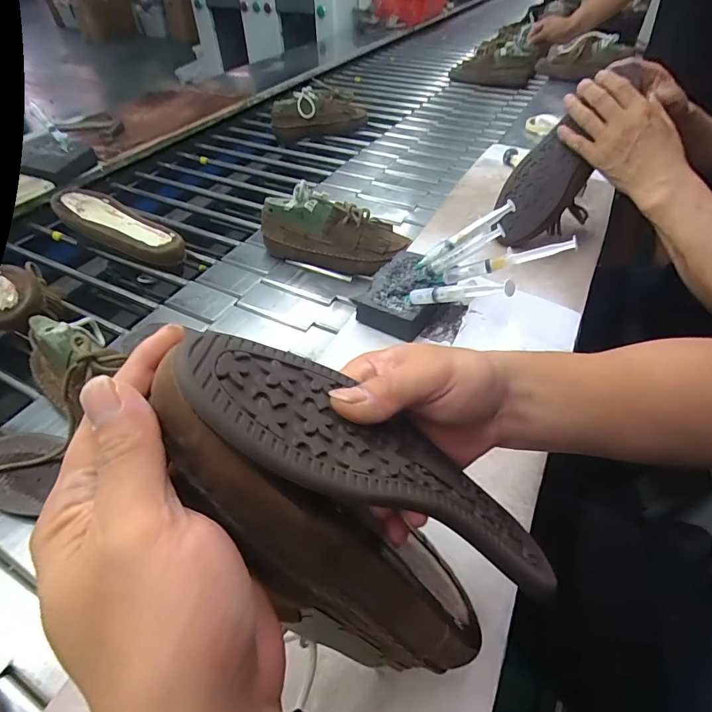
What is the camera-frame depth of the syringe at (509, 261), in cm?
47.7
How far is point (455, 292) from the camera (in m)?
0.441
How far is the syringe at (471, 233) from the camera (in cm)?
53.9
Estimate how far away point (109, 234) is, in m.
0.700
